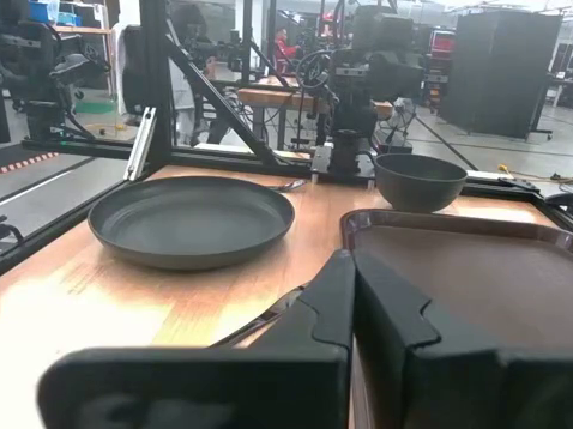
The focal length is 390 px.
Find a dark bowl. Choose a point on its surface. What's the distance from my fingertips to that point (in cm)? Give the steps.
Where the fingertips would meet: pixel (350, 278), depth ≈ 10.9 cm
Dark bowl: pixel (420, 181), depth ≈ 56.5 cm
Forward = object depth - fingertip depth = 56.5 - 10.9 = 45.6 cm
Right of the fingertips ≈ 14.5 cm
Down from the fingertips ≈ -6.2 cm
Distance = √(forward² + right² + down²) = √(45.6² + 14.5² + (-6.2)²) = 48.2 cm
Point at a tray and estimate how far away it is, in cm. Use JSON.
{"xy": [519, 277], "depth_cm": 47.6}
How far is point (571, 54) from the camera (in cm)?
479.0
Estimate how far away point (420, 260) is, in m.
0.492
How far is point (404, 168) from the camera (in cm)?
69.3
